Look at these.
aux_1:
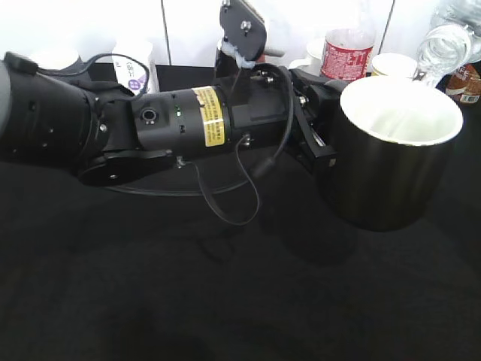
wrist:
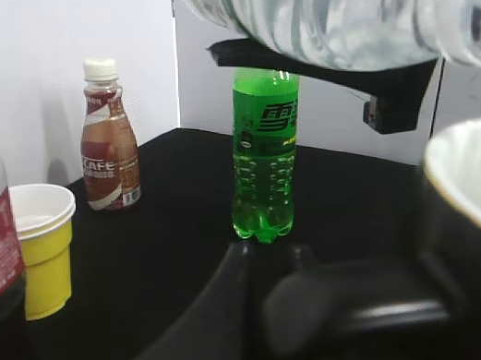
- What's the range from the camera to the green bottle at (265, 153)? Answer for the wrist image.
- 419 mm
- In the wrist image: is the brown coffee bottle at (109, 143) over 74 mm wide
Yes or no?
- no
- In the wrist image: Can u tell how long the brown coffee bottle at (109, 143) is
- 160 mm
